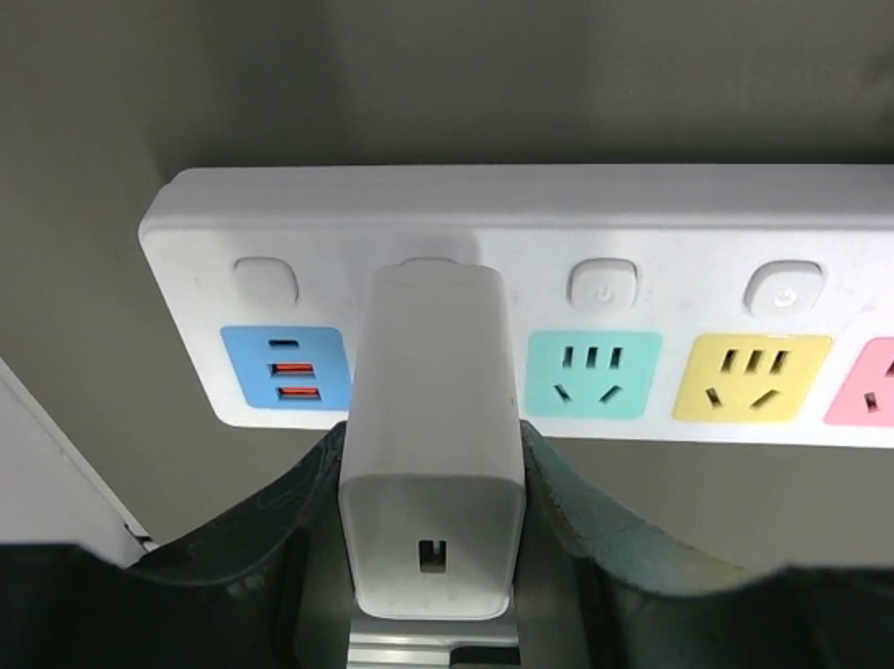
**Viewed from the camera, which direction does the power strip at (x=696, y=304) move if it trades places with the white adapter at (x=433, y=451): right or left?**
left

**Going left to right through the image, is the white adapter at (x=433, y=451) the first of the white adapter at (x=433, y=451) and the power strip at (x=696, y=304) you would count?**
yes

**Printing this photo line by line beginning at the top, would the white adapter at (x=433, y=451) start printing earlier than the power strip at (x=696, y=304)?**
no

